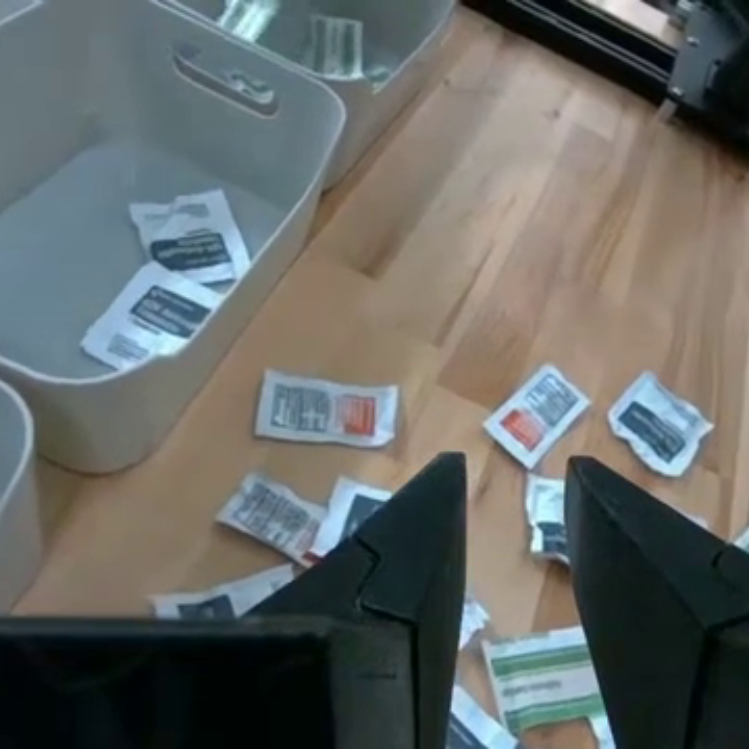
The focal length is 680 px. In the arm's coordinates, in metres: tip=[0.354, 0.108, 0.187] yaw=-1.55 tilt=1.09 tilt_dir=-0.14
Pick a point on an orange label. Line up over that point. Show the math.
Orange label: pixel (354, 406)
Going straight down, the gripper lands at: (343, 747)
Error right in the image ≈ -0.014 m
Error up in the image ≈ 0.142 m
Image right, in the arm's axes = (cos(yaw), sin(yaw)) = (cos(-1.55), sin(-1.55)) = (0.021, -1.000)
Image up, in the arm's axes = (-sin(yaw), cos(yaw)) = (1.000, 0.021)
Move = error right × image right + error up × image up = -0.014 × (0.021, -1.000) + 0.142 × (1.000, 0.021) = (0.142, 0.017) m
Goal = tip + move = (0.354, 0.108) + (0.142, 0.017) = (0.496, 0.125) m
Distance to move = √(0.142² + 0.017²) = 0.143 m
Lined up before moving (within 0.02 m)? 0.143 ≥ 0.02, so no
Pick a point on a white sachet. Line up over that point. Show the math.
White sachet: pixel (313, 408)
Going straight down, the gripper lands at: (343, 747)
Error right in the image ≈ -0.032 m
Error up in the image ≈ 0.137 m
Image right, in the arm's axes = (cos(yaw), sin(yaw)) = (cos(-1.55), sin(-1.55)) = (0.021, -1.000)
Image up, in the arm's axes = (-sin(yaw), cos(yaw)) = (1.000, 0.021)
Move = error right × image right + error up × image up = -0.032 × (0.021, -1.000) + 0.137 × (1.000, 0.021) = (0.136, 0.035) m
Goal = tip + move = (0.354, 0.108) + (0.136, 0.035) = (0.490, 0.143) m
Distance to move = √(0.136² + 0.035²) = 0.140 m
Lined up before moving (within 0.02 m)? 0.140 ≥ 0.02, so no
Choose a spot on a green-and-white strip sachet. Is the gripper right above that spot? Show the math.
Green-and-white strip sachet: pixel (537, 664)
Going straight down, the gripper lands at: (343, 747)
Error right in the image ≈ 0.075 m
Error up in the image ≈ 0.035 m
Image right, in the arm's axes = (cos(yaw), sin(yaw)) = (cos(-1.55), sin(-1.55)) = (0.021, -1.000)
Image up, in the arm's axes = (-sin(yaw), cos(yaw)) = (1.000, 0.021)
Move = error right × image right + error up × image up = 0.075 × (0.021, -1.000) + 0.035 × (1.000, 0.021) = (0.037, -0.074) m
Goal = tip + move = (0.354, 0.108) + (0.037, -0.074) = (0.391, 0.034) m
Distance to move = √(0.037² + (-0.074)²) = 0.083 m
Lined up (within 0.02 m)? 0.083 ≥ 0.02, so no
